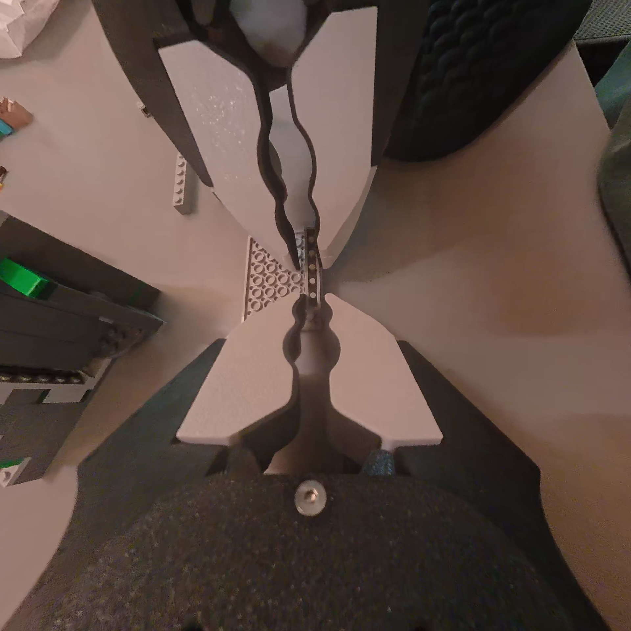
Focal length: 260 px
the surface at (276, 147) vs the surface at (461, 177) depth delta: 3.4 cm
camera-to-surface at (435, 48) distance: 16.7 cm
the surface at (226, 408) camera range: 6.9 cm
